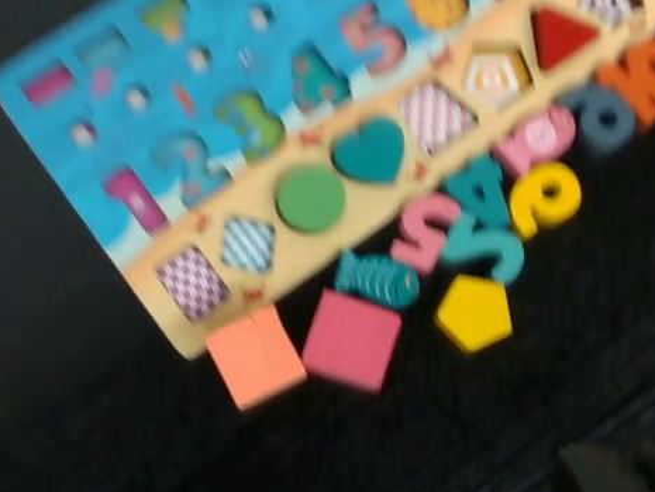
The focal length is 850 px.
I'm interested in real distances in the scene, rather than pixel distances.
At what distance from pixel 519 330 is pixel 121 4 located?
0.839 feet

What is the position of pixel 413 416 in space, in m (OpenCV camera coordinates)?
(0.040, 0.079, 0.393)

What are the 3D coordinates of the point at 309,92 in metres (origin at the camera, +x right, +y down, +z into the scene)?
(-0.009, -0.077, 0.433)

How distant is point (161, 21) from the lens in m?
0.439

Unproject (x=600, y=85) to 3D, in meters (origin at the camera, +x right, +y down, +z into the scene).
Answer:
(0.135, -0.079, 0.439)

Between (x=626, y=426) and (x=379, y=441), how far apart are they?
113 millimetres

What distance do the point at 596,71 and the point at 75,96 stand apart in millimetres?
260

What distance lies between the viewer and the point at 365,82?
0.436 meters

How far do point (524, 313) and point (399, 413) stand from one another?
77mm

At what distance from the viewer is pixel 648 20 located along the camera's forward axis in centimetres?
45.1

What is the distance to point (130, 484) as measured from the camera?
375 millimetres

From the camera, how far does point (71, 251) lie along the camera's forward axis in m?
0.401

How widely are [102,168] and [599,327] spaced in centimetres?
25.0

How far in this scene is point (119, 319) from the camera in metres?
0.394

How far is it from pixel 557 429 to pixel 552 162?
130 millimetres

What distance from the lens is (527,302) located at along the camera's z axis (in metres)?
0.412

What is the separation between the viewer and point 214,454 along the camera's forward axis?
38.1cm

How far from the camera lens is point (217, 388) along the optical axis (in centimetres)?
39.0
